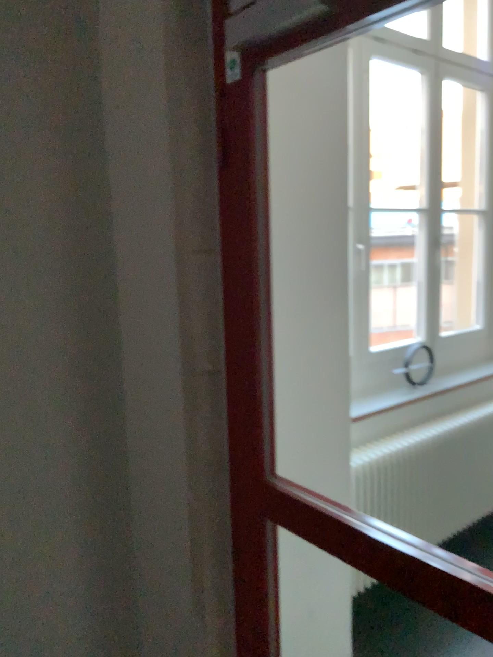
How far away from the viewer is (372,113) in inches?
157

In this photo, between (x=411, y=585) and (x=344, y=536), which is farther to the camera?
(x=344, y=536)

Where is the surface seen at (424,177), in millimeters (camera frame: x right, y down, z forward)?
(986, -798, 3064)

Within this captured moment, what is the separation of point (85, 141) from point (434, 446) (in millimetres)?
2064

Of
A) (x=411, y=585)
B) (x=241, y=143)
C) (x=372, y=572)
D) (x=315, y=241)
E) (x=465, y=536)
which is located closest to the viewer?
(x=411, y=585)

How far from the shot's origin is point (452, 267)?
378cm

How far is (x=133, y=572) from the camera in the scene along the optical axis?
187 centimetres

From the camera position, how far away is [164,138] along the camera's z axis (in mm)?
1369

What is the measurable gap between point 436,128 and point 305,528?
99.1 inches

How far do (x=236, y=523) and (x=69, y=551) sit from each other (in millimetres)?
629

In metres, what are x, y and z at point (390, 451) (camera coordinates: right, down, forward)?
(0.65, 0.59, 2.49)

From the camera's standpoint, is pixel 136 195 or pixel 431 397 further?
pixel 431 397

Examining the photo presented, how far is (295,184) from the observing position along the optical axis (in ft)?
5.58

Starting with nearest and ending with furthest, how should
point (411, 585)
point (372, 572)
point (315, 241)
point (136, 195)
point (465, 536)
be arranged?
1. point (411, 585)
2. point (372, 572)
3. point (136, 195)
4. point (315, 241)
5. point (465, 536)

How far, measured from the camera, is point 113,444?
1.78 meters

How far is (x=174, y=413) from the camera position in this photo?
1.53 m

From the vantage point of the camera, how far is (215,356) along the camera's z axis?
55.7 inches

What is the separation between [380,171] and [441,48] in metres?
1.21

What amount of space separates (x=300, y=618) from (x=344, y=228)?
132 centimetres

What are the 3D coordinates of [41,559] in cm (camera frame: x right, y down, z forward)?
(-61, 71, 166)

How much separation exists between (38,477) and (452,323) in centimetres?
299

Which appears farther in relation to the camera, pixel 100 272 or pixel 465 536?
pixel 465 536

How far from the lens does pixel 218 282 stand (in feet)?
4.55
